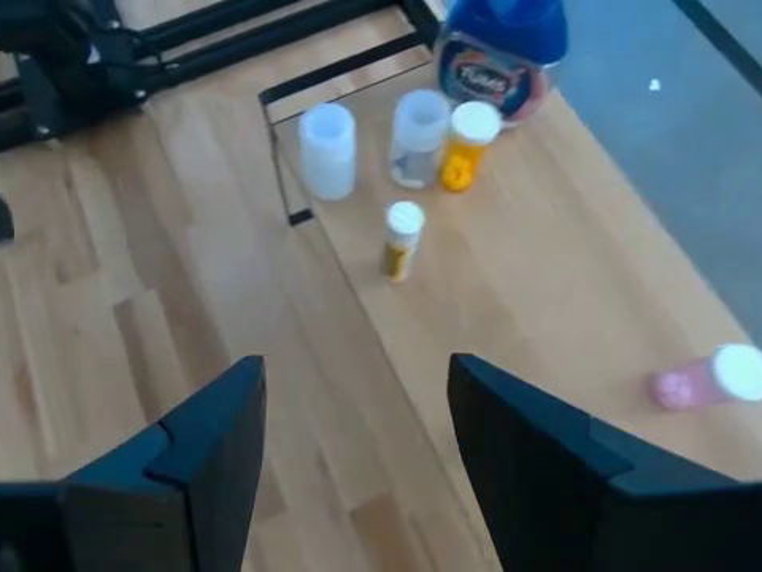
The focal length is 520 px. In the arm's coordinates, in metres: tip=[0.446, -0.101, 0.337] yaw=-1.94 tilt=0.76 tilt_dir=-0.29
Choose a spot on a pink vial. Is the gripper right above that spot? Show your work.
Pink vial: pixel (731, 375)
Spot straight below the gripper: (361, 470)
Offset right in the image ≈ 0.167 m
Offset up in the image ≈ 0.027 m
Image right, in the arm's axes = (cos(yaw), sin(yaw)) = (cos(-1.94), sin(-1.94)) = (-0.361, -0.933)
Image up, in the arm's axes = (-sin(yaw), cos(yaw)) = (0.933, -0.361)
Move = offset right · image right + offset up · image up = 0.167 · (-0.361, -0.933) + 0.027 · (0.933, -0.361) = (-0.035, -0.166) m
Goal = tip + move = (0.446, -0.101) + (-0.035, -0.166) = (0.411, -0.267) m
Distance to move = √((-0.035)² + (-0.166)²) = 0.170 m
Lined up (within 0.02 m)? 0.170 ≥ 0.02, so no
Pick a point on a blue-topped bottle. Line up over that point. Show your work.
Blue-topped bottle: pixel (502, 42)
Spot straight below the gripper: (361, 470)
Offset right in the image ≈ 0.085 m
Offset up in the image ≈ 0.214 m
Image right, in the arm's axes = (cos(yaw), sin(yaw)) = (cos(-1.94), sin(-1.94)) = (-0.361, -0.933)
Image up, in the arm's axes = (-sin(yaw), cos(yaw)) = (0.933, -0.361)
Move = offset right · image right + offset up · image up = 0.085 · (-0.361, -0.933) + 0.214 · (0.933, -0.361) = (0.169, -0.157) m
Goal = tip + move = (0.446, -0.101) + (0.169, -0.157) = (0.615, -0.258) m
Distance to move = √(0.169² + (-0.157)²) = 0.231 m
Lined up before moving (within 0.02 m)? 0.231 ≥ 0.02, so no
